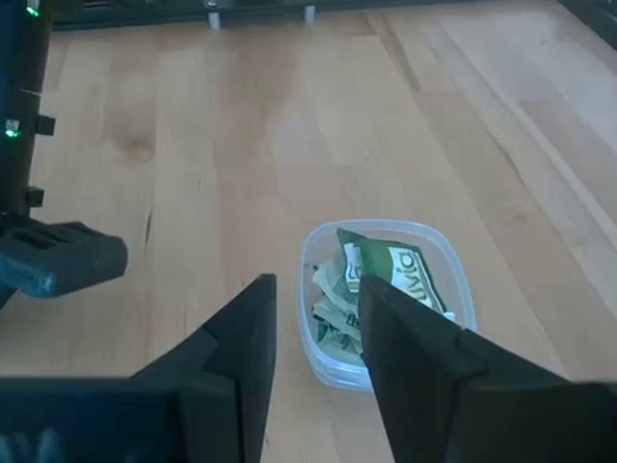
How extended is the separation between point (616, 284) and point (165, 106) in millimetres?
373

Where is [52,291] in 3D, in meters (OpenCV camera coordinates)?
(-0.108, 0.025, 0.166)

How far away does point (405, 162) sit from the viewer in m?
0.340

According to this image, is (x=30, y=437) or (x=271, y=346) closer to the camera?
(x=30, y=437)

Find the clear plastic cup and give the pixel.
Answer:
(329, 368)

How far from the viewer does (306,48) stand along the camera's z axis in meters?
0.434

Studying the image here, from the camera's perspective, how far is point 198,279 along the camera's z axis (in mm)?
266

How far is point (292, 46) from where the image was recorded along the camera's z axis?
43.4cm

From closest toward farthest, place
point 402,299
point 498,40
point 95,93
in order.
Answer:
point 402,299 < point 95,93 < point 498,40

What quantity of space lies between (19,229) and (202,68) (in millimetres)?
279

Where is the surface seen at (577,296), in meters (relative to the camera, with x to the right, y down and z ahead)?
(0.172, 0.042, 0.276)

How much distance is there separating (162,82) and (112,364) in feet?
0.891

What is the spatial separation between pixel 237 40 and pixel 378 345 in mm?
426

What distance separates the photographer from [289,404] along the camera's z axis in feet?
0.738

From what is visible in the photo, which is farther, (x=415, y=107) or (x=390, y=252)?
(x=415, y=107)

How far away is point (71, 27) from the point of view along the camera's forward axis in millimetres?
436

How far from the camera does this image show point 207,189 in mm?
311

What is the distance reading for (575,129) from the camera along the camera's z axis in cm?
37.6
